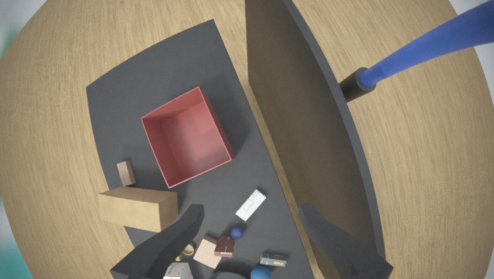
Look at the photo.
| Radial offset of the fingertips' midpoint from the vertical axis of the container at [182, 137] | 7 inches |
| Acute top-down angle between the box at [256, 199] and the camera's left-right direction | 51 deg |
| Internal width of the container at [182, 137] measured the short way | 7 inches |
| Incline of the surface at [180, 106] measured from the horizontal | 90 deg |
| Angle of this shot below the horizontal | 88 deg |
